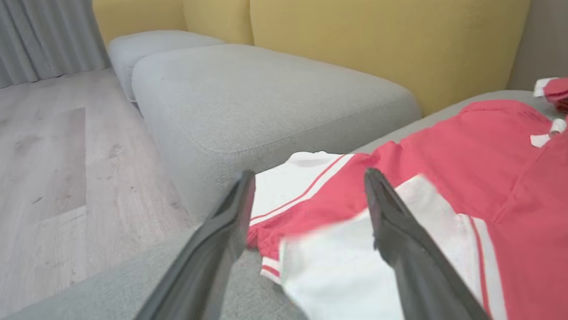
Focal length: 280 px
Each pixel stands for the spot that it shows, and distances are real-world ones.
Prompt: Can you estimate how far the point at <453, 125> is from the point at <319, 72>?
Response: Approximately 0.440 meters

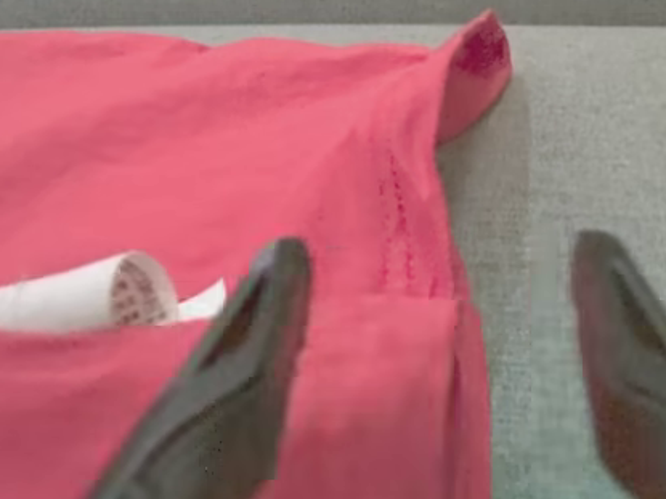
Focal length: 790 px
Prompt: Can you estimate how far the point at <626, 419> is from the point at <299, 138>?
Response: Approximately 0.143 meters

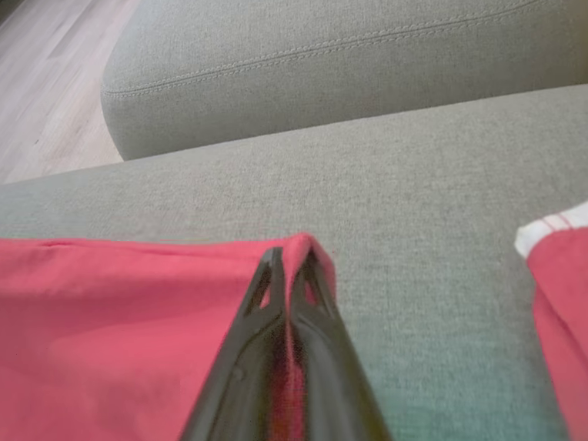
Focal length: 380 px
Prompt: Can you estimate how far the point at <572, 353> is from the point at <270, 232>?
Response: Approximately 0.138 meters

